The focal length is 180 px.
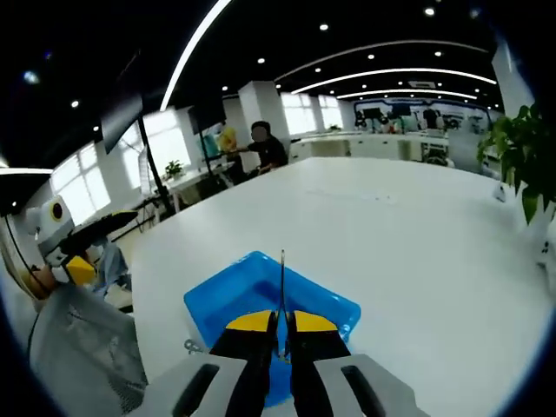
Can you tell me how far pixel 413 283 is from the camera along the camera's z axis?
18.9 centimetres

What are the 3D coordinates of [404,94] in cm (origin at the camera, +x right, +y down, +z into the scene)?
(383.0, -397.3, 366.3)

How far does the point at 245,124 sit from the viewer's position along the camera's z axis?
422.8 centimetres

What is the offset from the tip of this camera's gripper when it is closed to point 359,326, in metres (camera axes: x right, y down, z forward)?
(0.082, 0.053, 0.041)

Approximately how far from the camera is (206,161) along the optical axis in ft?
5.477

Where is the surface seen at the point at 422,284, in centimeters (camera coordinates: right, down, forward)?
(18.9, 8.4, 18.1)

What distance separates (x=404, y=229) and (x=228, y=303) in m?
0.332

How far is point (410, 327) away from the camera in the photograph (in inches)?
5.45

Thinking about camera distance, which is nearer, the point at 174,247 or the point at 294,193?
the point at 174,247

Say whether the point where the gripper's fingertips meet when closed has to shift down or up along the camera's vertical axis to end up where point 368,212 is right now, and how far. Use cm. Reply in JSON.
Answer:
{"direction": "up", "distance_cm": 8.4}

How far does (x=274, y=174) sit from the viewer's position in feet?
3.093

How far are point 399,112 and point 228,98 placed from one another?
14.881 feet

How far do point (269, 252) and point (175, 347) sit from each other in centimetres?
22.9

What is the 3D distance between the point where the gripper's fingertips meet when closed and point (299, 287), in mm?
68

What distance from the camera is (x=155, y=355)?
0.503ft

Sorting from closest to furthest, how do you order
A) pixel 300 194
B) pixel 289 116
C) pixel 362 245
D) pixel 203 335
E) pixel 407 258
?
pixel 203 335, pixel 407 258, pixel 362 245, pixel 300 194, pixel 289 116

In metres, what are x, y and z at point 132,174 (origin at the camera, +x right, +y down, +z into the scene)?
(-3.224, -1.041, 2.916)

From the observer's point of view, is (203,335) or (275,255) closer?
(203,335)

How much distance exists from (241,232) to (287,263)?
17.4cm

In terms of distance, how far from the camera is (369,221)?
1.150 ft

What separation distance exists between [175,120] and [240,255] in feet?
14.660

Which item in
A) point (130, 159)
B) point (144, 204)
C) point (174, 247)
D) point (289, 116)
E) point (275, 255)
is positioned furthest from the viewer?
point (289, 116)

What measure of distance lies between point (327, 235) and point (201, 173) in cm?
207.8

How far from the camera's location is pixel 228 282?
0.743ft

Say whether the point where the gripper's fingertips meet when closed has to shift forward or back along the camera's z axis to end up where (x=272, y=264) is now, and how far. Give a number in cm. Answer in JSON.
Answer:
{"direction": "forward", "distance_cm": 9.5}

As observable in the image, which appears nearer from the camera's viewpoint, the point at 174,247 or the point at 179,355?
the point at 179,355

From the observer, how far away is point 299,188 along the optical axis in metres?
0.644
